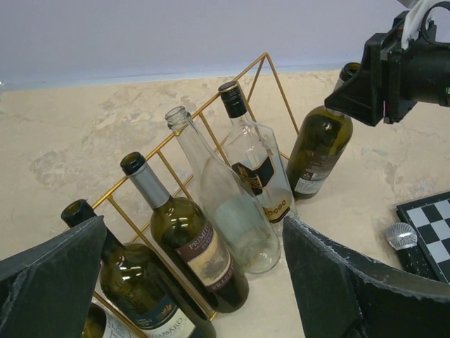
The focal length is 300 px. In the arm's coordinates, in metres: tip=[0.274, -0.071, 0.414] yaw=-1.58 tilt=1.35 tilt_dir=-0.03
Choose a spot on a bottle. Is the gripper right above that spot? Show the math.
Bottle: pixel (318, 151)
Going straight down, the gripper lands at: (178, 294)
Offset right in the image ~ 0.202 m
Offset up in the image ~ 0.202 m
Image right, in the arm's axes = (cos(yaw), sin(yaw)) = (cos(-1.58), sin(-1.58)) = (-0.009, -1.000)
Image up, in the arm's axes = (-sin(yaw), cos(yaw)) = (1.000, -0.009)
Move = offset right * image right + offset up * image up = 0.202 * (-0.009, -1.000) + 0.202 * (1.000, -0.009) = (0.200, -0.204) m
Goal = tip + move = (0.274, -0.071) + (0.200, -0.204) = (0.474, -0.275) m
Distance to move = sqrt(0.200**2 + (-0.204)**2) = 0.286 m
Lined up (within 0.02 m)? 0.286 >= 0.02, so no
